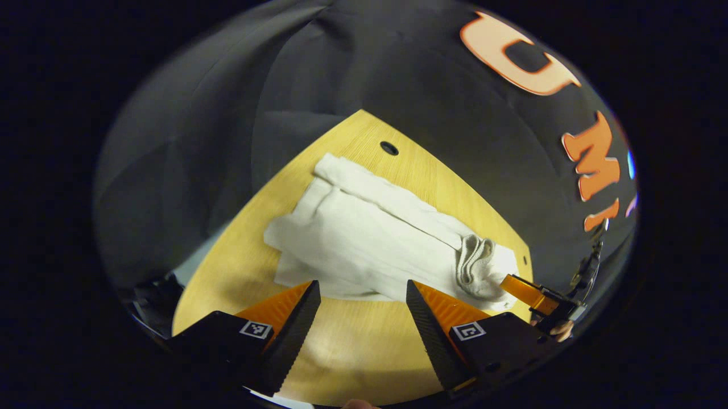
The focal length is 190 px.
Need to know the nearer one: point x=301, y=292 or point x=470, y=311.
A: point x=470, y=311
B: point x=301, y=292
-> A: point x=470, y=311
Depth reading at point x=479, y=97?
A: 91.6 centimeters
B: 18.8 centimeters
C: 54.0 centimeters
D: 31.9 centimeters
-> D: 31.9 centimeters
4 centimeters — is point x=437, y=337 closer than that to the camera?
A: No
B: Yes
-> A: No
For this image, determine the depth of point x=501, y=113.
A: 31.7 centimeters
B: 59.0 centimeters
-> A: 31.7 centimeters
